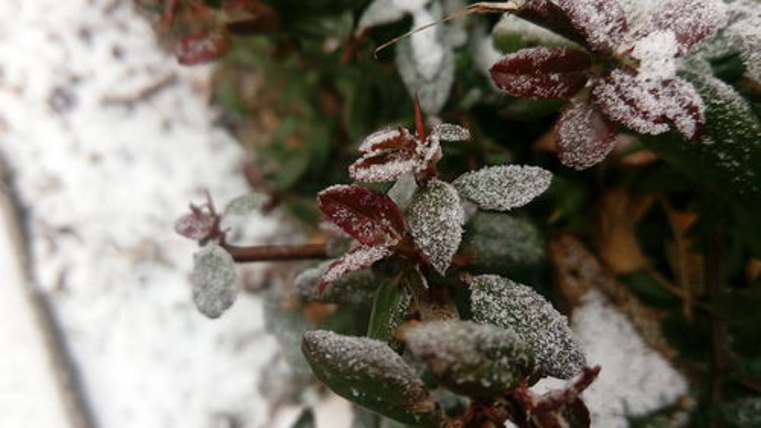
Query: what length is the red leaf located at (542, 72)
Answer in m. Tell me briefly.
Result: 0.017 m.
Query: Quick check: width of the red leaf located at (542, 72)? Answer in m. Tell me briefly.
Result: Just about 0.008 m.
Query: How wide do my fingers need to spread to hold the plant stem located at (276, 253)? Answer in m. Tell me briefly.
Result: My estimate is 0.003 m.
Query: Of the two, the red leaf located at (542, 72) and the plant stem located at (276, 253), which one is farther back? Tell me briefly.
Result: The plant stem, by depth.
